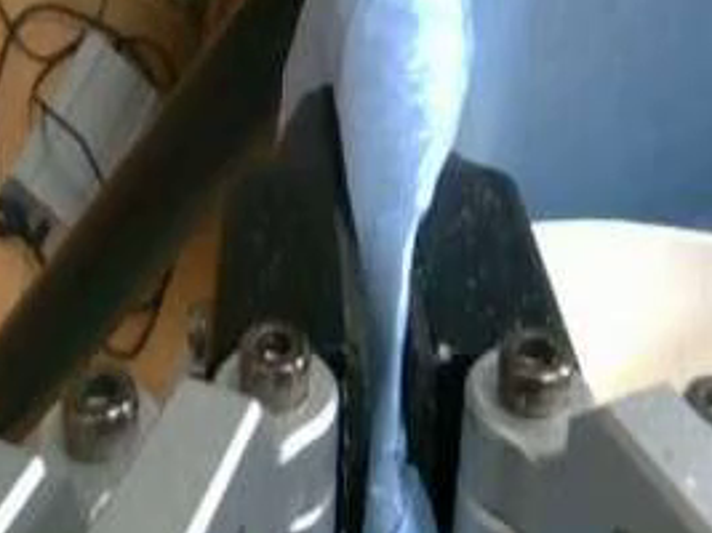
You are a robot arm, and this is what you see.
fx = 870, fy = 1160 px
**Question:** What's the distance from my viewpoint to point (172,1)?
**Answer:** 1.390 meters

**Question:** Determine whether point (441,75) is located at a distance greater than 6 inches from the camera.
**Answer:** no

